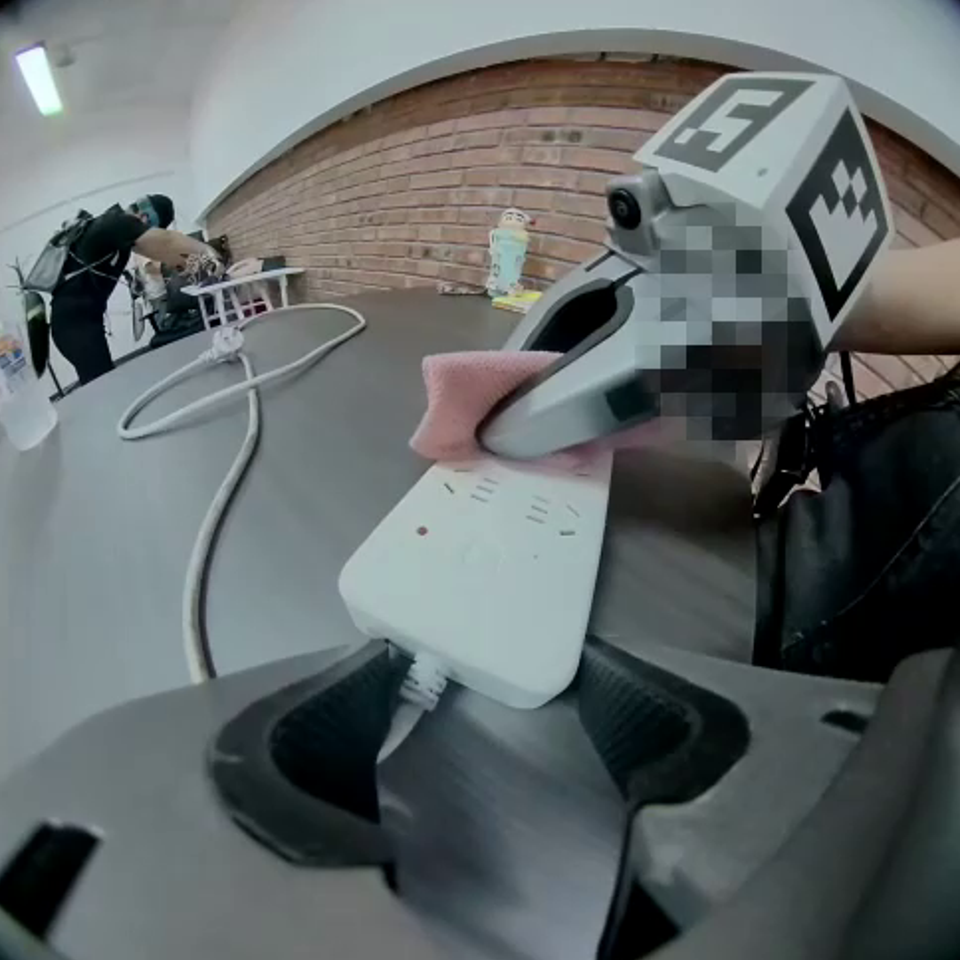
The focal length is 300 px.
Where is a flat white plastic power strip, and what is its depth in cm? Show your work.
Pixel: (486, 570)
Opposite edges: (355, 550), (593, 590)
Apparent size = sqrt((593 - 355)^2 + (590 - 550)^2) = 241 px
Real size: about 8.6 cm
Distance from the camera = focal length * real size / apparent size = 300 * 8.6 / 241 = 10.7 cm
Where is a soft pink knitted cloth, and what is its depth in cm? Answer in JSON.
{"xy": [457, 399], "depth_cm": 11.8}
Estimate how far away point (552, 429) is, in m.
0.12
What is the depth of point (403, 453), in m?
0.19
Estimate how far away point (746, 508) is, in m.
0.19
